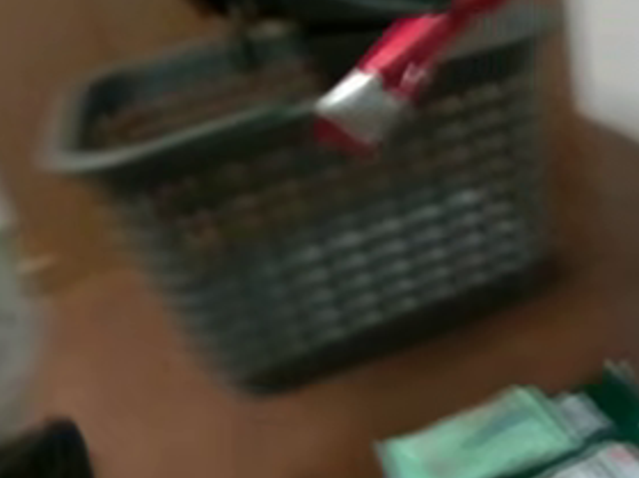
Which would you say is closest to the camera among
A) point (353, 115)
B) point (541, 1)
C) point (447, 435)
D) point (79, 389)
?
point (353, 115)

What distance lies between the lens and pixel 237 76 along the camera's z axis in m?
0.850

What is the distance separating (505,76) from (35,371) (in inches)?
23.59

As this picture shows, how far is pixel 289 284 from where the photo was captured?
654mm

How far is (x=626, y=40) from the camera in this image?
91.9cm

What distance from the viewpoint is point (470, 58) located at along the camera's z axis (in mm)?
583

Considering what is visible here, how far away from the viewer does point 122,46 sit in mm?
890

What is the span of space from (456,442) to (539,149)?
0.265m

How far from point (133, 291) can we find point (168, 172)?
1.428ft

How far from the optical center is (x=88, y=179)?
1.830 feet

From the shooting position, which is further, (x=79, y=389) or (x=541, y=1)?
(x=541, y=1)

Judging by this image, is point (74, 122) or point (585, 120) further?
point (585, 120)

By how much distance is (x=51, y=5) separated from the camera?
85.4 cm

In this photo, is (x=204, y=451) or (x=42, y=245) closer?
(x=204, y=451)

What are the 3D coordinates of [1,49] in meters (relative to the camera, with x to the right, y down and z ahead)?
(-0.338, -0.207, 0.864)

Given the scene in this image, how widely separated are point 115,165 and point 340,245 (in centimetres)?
19.4

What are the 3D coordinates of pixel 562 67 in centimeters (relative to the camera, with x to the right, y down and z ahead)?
(36.9, -26.2, 107.8)

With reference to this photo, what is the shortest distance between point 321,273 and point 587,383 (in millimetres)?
244

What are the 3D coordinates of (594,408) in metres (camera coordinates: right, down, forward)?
(0.219, 0.135, 0.569)

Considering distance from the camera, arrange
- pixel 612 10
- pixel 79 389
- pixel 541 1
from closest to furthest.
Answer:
pixel 79 389, pixel 612 10, pixel 541 1

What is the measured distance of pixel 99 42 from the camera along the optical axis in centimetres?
88.1

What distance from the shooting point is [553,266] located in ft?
2.509

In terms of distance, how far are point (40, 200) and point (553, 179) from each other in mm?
630
